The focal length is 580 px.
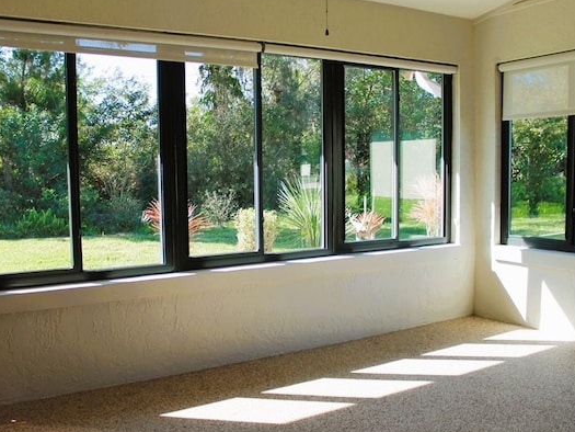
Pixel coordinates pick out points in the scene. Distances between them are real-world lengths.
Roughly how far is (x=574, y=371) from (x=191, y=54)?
10.6 feet

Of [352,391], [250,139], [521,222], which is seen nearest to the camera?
[352,391]

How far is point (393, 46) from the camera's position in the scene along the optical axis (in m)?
4.65

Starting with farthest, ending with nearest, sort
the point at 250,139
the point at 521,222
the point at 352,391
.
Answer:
the point at 521,222 > the point at 250,139 > the point at 352,391

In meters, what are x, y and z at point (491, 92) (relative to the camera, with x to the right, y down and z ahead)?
(1.73, -1.05, 4.99)

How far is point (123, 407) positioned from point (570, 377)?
274 centimetres

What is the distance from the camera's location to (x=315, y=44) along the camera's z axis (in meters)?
4.25

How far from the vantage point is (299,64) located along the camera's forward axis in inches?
169

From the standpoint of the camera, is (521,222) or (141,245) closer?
(141,245)

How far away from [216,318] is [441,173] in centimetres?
244

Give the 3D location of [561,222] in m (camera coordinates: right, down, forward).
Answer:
(2.15, 0.05, 4.59)

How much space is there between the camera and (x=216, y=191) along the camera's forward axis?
4.01 m

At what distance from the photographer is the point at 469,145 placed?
5110mm

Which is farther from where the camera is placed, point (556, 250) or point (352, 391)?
point (556, 250)

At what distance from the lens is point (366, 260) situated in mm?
4545

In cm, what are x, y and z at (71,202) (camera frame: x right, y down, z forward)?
(-131, -8, 351)

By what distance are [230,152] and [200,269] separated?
0.83 meters

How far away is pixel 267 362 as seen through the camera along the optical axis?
402 cm

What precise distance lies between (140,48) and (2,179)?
3.72ft

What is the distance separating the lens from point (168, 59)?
367 cm

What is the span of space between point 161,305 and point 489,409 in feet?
6.71

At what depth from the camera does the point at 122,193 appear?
3.67 meters
